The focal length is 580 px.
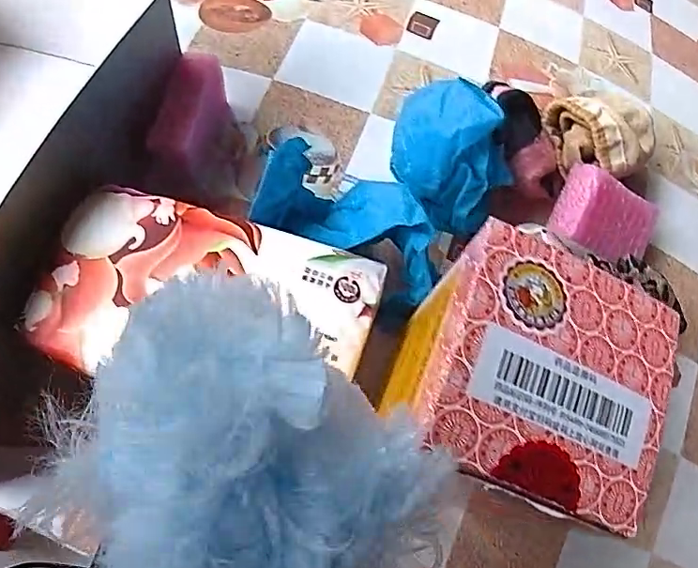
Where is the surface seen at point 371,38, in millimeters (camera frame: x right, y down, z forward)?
(23, -172, 383)

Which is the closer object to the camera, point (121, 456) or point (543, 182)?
point (121, 456)

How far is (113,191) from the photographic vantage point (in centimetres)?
25.8

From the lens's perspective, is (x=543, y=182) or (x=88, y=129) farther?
(x=543, y=182)

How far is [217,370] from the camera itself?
0.086m

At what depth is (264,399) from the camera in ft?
0.272

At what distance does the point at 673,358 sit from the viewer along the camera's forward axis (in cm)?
17.0

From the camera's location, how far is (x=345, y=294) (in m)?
0.253

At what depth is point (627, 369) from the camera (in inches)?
6.51

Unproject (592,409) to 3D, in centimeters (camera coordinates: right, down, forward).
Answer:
(7.4, 3.4, 15.9)

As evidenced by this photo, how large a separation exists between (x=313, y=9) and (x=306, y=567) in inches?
15.36

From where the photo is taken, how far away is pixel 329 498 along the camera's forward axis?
85 mm

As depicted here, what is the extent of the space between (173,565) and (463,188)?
250 millimetres

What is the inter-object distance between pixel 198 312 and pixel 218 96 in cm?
25.8

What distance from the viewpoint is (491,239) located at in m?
0.173

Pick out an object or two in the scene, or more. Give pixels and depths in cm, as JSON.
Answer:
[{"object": "red patterned carton", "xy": [567, 380], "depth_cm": 16.1}, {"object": "magenta block", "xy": [196, 113], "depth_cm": 29.8}, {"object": "floral carton", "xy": [125, 261], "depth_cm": 24.3}, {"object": "fluffy light-blue soft toy", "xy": [229, 559], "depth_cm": 7.9}]

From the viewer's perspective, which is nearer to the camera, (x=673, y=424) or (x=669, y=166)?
(x=673, y=424)

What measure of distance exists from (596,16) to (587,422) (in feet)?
1.333
